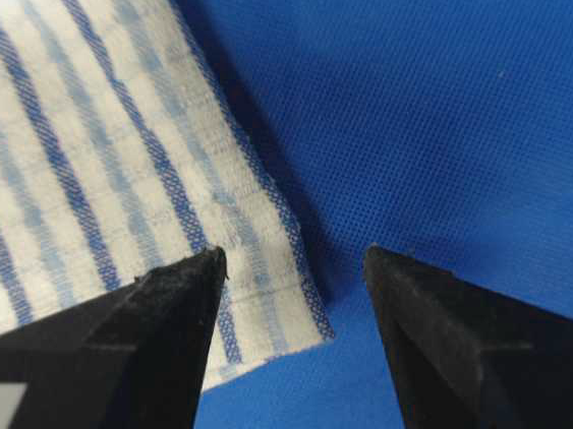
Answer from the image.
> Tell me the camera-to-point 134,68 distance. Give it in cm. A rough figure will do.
approximately 17cm
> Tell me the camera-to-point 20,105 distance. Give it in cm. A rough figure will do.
approximately 17cm
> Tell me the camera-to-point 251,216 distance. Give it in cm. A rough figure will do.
approximately 17cm
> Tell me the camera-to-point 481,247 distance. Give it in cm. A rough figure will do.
approximately 18cm
